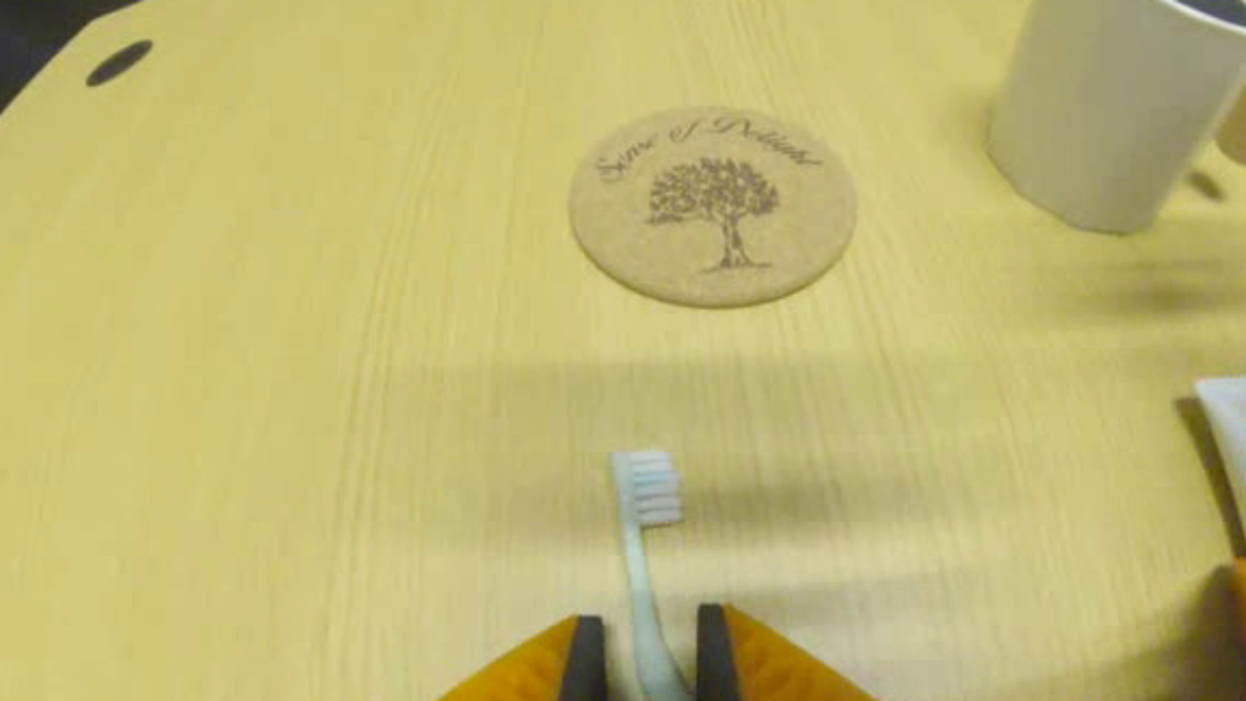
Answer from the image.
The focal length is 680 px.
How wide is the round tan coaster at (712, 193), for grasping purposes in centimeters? roughly 9.3 centimetres
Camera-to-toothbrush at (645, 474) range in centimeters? roughly 17.0 centimetres
